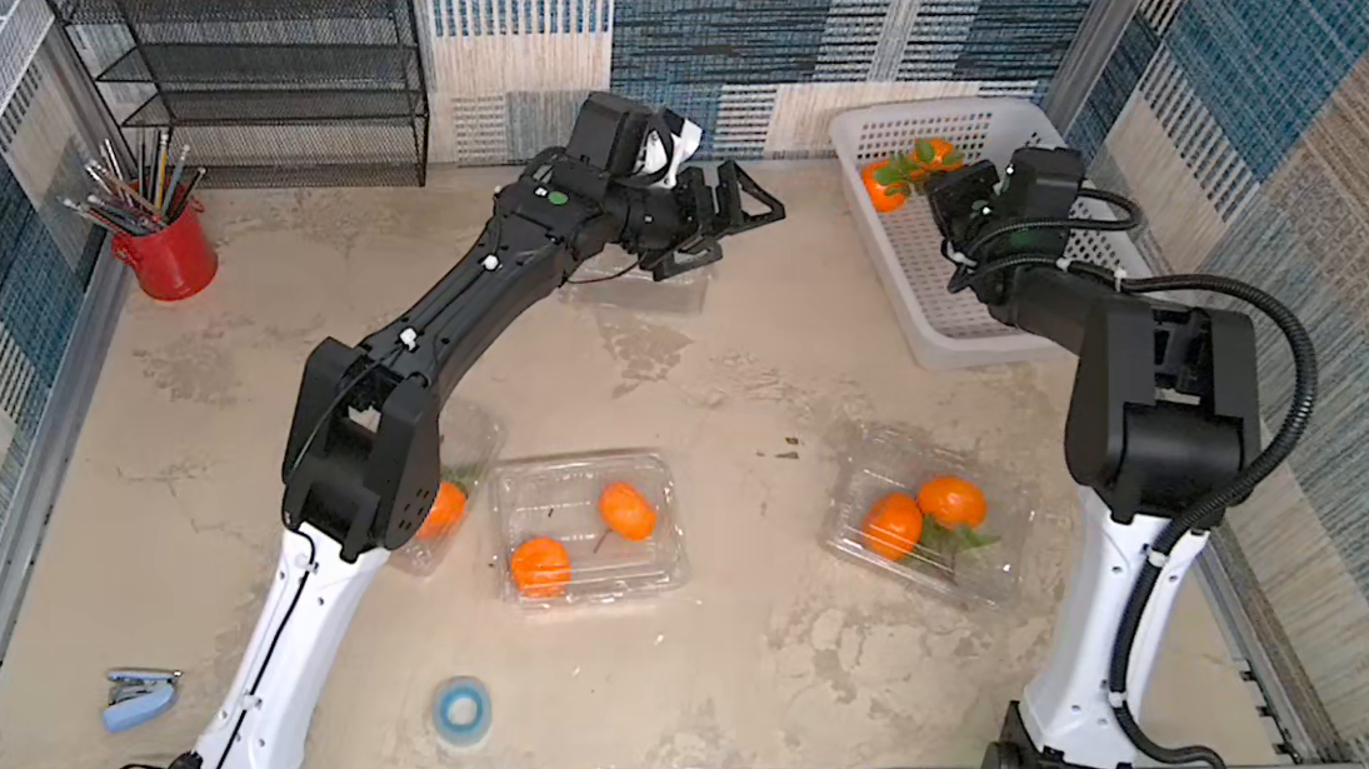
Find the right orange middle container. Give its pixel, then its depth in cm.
(621, 504), 88.8 cm
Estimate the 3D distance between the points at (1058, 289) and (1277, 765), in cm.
45.6
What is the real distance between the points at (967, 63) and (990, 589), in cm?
64.1
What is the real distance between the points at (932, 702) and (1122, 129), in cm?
68.0
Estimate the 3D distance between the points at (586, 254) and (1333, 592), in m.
0.704
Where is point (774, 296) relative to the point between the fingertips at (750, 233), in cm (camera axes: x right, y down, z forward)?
6.0, 6.7, 15.4
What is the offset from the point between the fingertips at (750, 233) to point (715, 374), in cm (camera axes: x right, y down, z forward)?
-1.2, 15.1, 12.3
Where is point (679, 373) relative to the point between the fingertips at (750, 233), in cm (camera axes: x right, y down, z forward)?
-5.1, 14.9, 12.4
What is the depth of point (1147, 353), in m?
0.605
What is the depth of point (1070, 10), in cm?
110.0
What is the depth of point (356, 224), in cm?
118.7
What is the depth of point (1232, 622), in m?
0.911
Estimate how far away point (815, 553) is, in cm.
90.6
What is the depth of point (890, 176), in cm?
108.8
